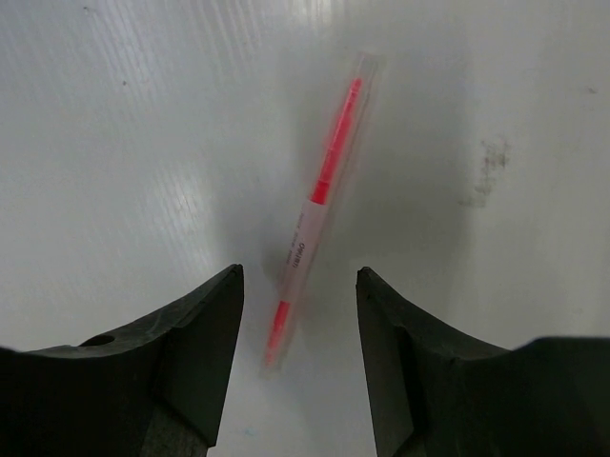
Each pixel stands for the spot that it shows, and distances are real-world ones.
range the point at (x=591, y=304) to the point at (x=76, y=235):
23 centimeters
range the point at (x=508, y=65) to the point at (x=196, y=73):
10 centimeters
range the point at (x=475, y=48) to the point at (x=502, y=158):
4 centimeters
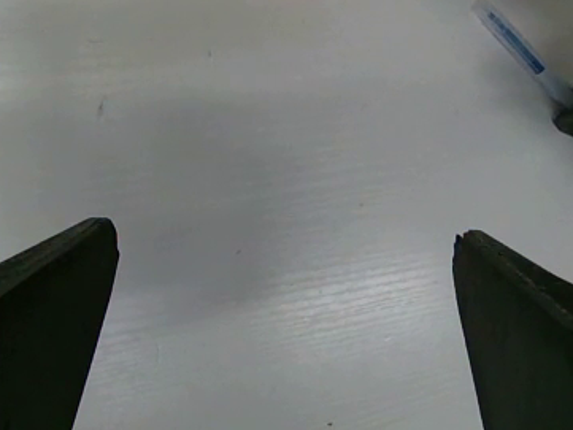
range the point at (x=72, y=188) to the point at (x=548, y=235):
26 centimeters
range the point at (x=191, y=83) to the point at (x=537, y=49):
19 centimeters
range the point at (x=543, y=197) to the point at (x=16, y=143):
27 centimeters
